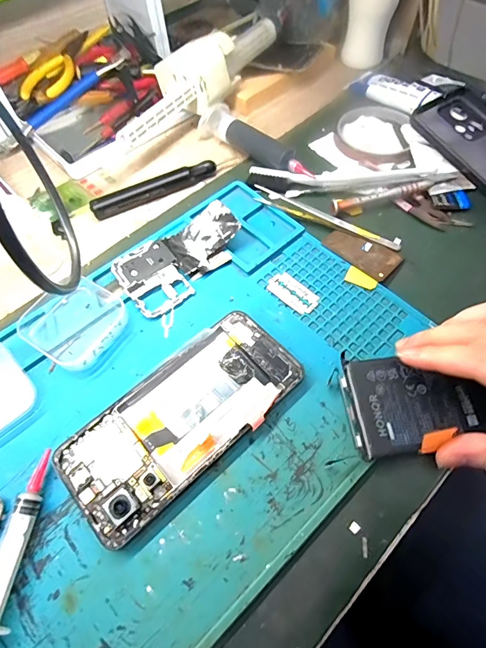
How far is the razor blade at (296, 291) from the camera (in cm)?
29.9
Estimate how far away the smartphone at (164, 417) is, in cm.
24.9
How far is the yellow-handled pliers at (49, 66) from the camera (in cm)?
42.7
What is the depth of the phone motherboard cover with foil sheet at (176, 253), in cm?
31.0
